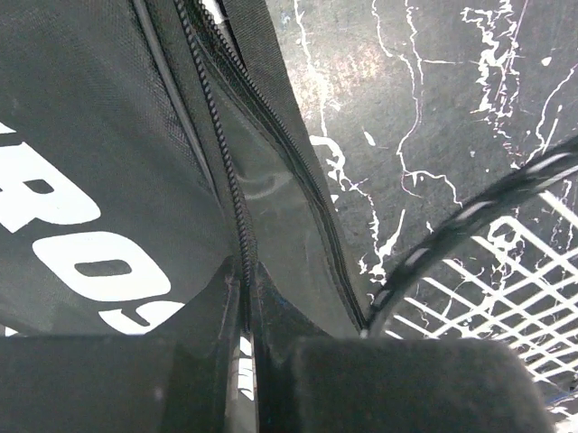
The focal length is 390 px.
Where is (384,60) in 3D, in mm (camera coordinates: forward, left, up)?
(194, -45, 75)

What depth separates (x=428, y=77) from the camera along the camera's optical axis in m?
0.206

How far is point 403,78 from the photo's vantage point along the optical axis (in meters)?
0.202

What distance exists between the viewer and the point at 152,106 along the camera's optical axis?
16.5 centimetres

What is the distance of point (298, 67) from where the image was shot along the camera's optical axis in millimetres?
183

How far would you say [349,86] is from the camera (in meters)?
0.195

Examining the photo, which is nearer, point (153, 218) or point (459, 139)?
point (153, 218)

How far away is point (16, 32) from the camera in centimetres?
13.9

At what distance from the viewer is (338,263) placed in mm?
255

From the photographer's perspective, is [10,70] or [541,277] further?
[541,277]

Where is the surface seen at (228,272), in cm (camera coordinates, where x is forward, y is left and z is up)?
(12.5, 2.0, -1.8)

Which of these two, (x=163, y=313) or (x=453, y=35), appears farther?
(x=163, y=313)

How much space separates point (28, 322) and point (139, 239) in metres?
0.085

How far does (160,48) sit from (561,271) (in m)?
0.335

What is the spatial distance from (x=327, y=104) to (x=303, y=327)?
139 mm

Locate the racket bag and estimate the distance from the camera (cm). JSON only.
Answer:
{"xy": [38, 117], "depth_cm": 15.6}

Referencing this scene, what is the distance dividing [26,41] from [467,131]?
0.220 metres

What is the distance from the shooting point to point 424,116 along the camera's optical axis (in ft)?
0.712
